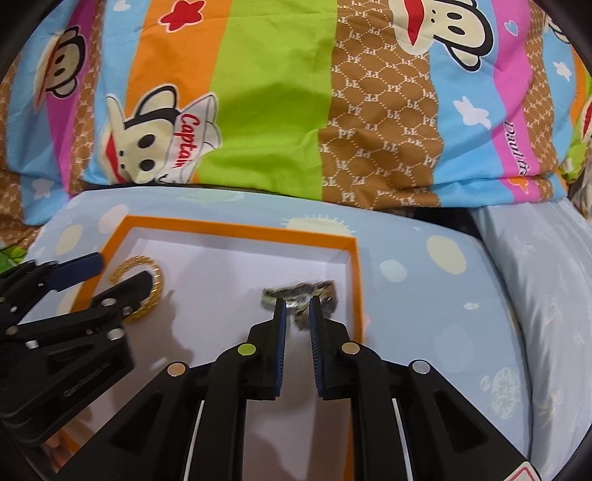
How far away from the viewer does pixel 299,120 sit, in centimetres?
around 23.9 cm
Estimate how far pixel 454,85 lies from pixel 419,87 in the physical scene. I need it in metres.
around 0.070 m
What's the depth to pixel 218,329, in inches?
around 5.7 in
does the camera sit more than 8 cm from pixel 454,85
yes
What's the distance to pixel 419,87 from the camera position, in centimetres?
around 20.9 cm
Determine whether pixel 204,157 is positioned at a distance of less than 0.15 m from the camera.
no
